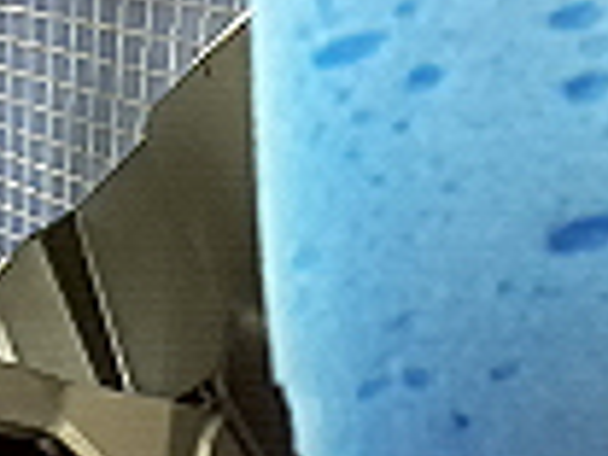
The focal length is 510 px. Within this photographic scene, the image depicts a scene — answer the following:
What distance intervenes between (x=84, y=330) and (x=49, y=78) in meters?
0.54

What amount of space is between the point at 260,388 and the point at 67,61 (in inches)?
28.04

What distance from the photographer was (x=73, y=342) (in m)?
0.54

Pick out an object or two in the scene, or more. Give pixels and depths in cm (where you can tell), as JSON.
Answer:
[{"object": "sponge", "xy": [546, 201]}, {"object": "dark blue mosaic floor", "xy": [78, 67], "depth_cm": 84.0}]

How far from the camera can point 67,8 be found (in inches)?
32.42

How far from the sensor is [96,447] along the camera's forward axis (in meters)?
0.34

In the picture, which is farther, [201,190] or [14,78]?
[14,78]

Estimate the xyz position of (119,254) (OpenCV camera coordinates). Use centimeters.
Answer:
(-19.1, 2.7, 54.7)

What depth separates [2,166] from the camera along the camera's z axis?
1.00 metres

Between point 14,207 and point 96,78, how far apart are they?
343 millimetres

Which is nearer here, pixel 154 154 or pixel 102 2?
pixel 154 154

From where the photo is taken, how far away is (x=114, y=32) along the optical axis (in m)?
0.79

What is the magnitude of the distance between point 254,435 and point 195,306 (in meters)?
0.15

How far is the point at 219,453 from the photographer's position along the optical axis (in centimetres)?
35.4

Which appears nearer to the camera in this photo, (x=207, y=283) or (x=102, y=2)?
(x=207, y=283)

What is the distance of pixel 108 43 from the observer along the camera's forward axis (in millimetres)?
800

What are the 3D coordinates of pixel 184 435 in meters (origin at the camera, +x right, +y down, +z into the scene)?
(-0.081, 0.142, 0.358)

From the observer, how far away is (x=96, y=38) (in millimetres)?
809
